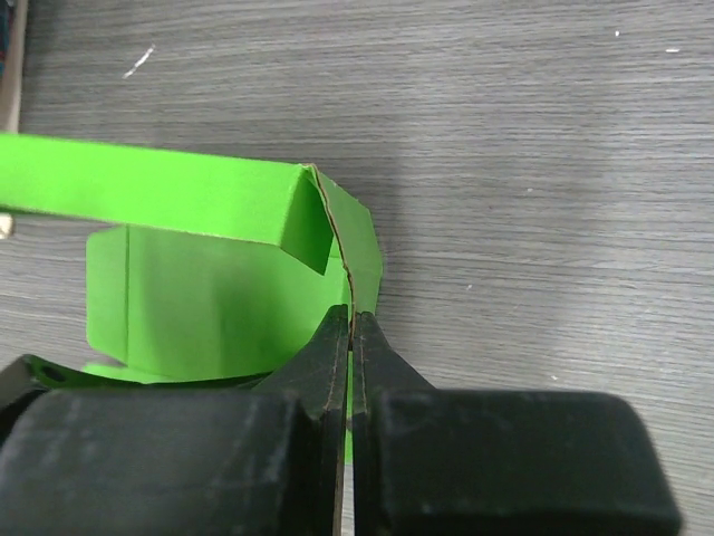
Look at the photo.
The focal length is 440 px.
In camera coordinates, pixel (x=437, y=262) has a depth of 19.9 cm.
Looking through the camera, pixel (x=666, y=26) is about 17.2 cm away.
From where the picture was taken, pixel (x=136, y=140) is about 24.0 cm away.
